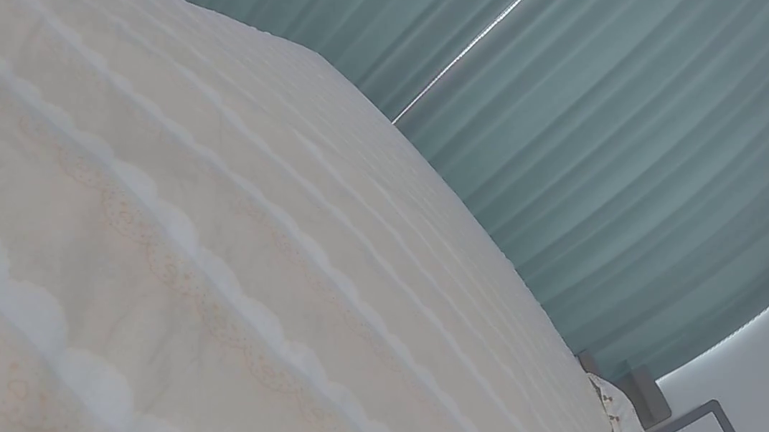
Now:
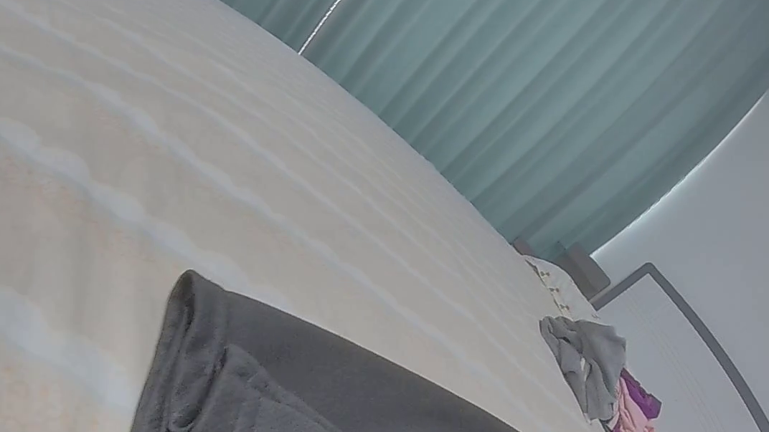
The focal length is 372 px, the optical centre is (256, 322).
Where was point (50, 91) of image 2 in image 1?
[59, 172]
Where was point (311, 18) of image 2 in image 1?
[410, 90]
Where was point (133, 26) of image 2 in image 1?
[212, 79]
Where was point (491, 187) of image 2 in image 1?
[566, 292]
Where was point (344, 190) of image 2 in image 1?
[422, 326]
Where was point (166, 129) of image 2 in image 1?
[209, 242]
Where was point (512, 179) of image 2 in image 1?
[589, 289]
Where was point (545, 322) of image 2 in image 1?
out of view
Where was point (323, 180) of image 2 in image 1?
[399, 313]
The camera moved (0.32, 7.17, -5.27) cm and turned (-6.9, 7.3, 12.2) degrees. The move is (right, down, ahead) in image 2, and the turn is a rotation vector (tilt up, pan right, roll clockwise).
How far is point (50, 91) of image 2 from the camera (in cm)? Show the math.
Match in image 1: (59, 172)
Lens distortion: too large to triangulate
Depth by eye ≈ 17.1 cm
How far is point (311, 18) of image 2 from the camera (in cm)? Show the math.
Match in image 1: (410, 90)
Lens distortion: too large to triangulate
Depth by eye ≈ 115.4 cm
